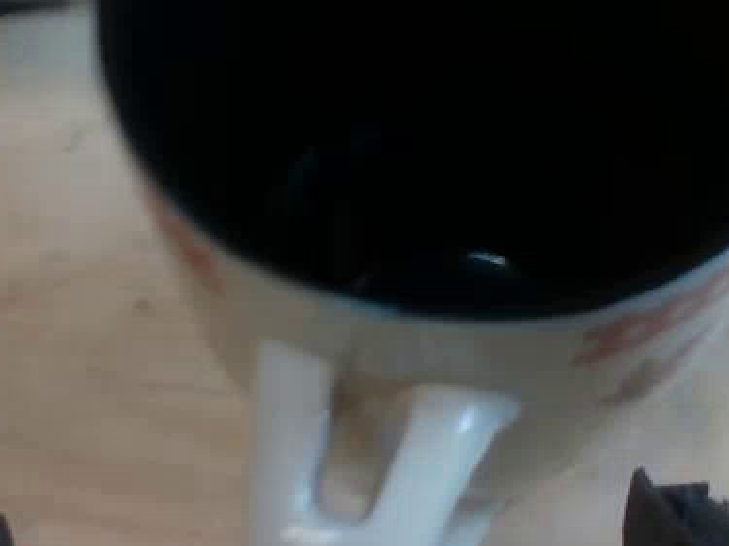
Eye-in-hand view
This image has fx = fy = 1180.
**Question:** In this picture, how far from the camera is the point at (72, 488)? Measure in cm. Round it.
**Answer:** 21 centimeters

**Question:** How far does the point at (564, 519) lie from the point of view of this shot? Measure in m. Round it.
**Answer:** 0.21 meters

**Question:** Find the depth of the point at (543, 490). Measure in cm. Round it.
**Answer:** 21 centimeters

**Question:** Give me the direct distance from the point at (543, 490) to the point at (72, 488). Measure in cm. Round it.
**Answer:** 9 centimeters

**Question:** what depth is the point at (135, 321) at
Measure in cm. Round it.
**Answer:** 23 centimeters

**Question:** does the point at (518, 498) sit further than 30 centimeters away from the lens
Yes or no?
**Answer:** No

